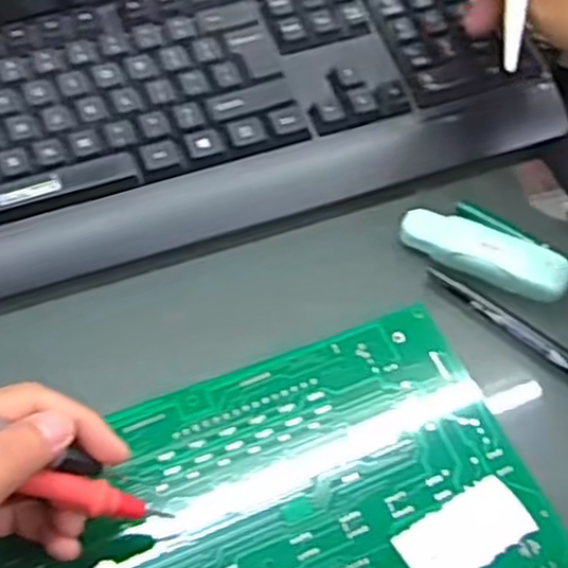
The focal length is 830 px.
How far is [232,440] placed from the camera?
375mm

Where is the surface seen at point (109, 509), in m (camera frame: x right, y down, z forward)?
(-0.069, 0.089, 0.318)

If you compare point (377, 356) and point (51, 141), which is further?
point (51, 141)

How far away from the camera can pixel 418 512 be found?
362mm

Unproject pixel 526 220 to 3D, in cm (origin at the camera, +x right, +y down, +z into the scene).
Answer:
(13.6, -3.4, 49.0)

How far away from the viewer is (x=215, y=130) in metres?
0.458

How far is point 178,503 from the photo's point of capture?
35.4cm

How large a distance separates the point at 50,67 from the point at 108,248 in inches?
4.36

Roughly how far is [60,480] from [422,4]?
35.3 cm

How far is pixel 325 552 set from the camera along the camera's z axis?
0.348 m

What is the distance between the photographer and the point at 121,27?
486 millimetres

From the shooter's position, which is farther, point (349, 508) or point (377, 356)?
point (377, 356)

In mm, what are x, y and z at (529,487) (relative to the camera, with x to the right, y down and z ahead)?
(109, 92, 370)

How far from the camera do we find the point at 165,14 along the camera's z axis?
493mm

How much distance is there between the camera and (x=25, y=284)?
1.391 feet

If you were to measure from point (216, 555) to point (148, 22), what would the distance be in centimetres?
30.3

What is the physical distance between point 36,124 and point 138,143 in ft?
0.182

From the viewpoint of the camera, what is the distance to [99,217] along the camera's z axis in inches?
17.07

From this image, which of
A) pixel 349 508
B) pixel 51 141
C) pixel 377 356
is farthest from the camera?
pixel 51 141

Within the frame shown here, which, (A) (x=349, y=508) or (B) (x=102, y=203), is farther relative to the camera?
(B) (x=102, y=203)

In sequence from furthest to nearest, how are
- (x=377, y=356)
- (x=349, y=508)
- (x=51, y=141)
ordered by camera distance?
1. (x=51, y=141)
2. (x=377, y=356)
3. (x=349, y=508)

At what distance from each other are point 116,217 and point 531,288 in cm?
21.5

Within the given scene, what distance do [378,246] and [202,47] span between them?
14.8 cm
